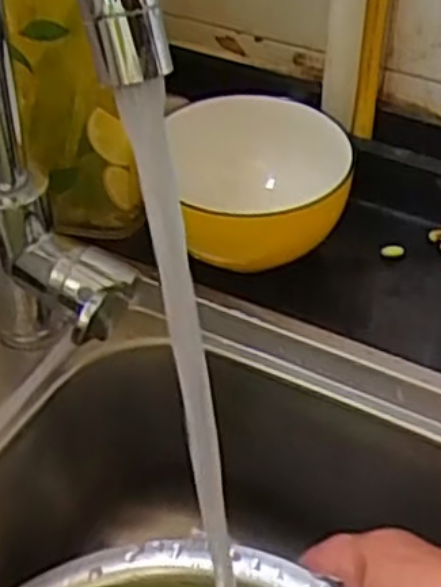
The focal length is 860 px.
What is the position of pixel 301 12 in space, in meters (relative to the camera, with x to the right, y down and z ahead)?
(0.063, -0.217, 0.644)

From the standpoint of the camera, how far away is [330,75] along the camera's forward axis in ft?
2.010

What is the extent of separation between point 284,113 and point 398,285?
139 mm

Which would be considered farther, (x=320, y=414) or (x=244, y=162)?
(x=244, y=162)

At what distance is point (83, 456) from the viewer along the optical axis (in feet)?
2.035

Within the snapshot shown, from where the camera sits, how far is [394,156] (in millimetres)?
596

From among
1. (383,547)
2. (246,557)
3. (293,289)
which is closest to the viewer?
(383,547)

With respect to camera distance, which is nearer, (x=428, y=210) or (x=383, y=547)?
(x=383, y=547)

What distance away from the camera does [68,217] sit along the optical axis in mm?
585

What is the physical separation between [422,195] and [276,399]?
0.590ft

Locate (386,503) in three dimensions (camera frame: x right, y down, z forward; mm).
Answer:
(103, 129, 544)

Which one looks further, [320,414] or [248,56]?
[248,56]

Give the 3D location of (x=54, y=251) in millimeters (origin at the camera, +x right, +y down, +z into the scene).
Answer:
(-93, -24, 483)

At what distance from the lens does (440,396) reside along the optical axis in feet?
1.614

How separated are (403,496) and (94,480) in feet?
0.717

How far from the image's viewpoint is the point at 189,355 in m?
0.299

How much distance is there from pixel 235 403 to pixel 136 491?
10.8 centimetres

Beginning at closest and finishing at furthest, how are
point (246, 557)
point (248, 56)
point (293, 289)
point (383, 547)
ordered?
point (383, 547) → point (246, 557) → point (293, 289) → point (248, 56)

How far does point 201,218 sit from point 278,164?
0.355 feet

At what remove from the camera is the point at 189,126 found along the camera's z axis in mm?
596

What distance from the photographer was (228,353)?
53.5 cm

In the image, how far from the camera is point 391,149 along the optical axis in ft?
1.955

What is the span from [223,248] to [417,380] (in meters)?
0.137
